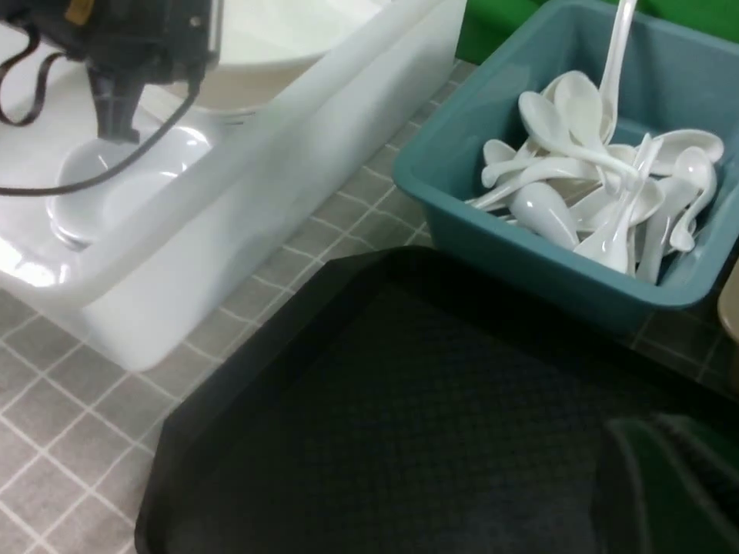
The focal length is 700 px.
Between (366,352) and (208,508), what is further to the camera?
(366,352)

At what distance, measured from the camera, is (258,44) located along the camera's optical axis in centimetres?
66.2

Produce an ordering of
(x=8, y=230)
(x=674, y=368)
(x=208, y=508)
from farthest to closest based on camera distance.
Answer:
(x=8, y=230)
(x=674, y=368)
(x=208, y=508)

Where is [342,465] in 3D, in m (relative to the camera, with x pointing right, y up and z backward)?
(-0.017, -0.122, -0.449)

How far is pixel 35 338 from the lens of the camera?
52.1 cm

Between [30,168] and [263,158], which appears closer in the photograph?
[263,158]

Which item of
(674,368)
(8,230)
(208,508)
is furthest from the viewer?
(8,230)

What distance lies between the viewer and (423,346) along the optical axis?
1.665 ft

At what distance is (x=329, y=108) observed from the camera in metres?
0.51

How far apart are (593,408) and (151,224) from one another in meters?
0.31

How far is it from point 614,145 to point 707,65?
0.10 m

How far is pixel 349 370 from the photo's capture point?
0.49 m

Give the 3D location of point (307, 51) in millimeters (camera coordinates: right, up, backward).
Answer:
(-57, 208, -652)

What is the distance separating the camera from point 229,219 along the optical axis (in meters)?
0.47

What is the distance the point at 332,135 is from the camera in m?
0.54

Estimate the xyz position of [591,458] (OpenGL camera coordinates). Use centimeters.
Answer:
(14.5, -11.8, -45.0)

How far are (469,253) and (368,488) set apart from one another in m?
0.19

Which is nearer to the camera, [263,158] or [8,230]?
[263,158]

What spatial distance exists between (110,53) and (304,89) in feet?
0.40

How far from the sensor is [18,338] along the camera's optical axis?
20.49 inches

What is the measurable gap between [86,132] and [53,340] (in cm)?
24.0

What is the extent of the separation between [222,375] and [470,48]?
1.517 feet

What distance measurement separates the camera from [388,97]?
1.965 feet
